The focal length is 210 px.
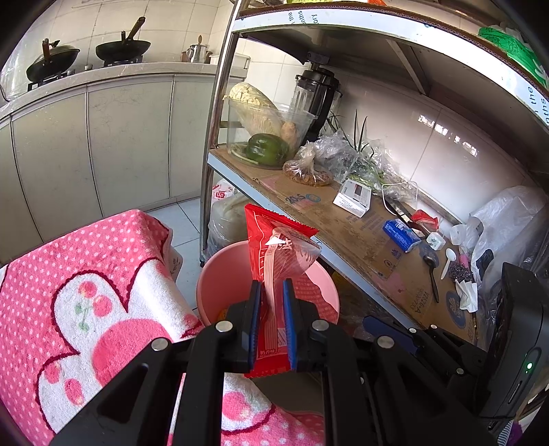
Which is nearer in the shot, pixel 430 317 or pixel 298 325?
pixel 298 325

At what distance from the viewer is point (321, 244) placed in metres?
0.37

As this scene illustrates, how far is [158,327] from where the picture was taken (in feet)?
0.65

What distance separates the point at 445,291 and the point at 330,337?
396 mm

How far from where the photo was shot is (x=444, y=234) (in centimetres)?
48.4

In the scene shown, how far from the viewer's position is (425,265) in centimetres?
35.1

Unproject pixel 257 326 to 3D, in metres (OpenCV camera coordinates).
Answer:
(-0.007, 0.040, 0.085)

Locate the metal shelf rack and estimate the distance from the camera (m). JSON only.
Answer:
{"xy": [216, 113], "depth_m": 0.494}

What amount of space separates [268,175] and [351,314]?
41.0 cm

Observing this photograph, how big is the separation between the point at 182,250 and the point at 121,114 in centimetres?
68.4

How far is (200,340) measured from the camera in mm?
69

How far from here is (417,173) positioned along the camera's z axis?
52.4 cm

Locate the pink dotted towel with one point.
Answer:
(86, 292)

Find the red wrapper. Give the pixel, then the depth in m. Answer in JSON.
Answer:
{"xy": [275, 261], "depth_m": 0.137}

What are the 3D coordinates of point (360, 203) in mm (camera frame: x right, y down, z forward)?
(174, -60, 397)

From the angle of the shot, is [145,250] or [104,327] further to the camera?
[145,250]

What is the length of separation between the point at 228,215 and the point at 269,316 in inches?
19.91

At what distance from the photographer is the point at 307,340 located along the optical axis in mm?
76

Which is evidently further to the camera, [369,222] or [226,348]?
[369,222]

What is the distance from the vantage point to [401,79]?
407 millimetres
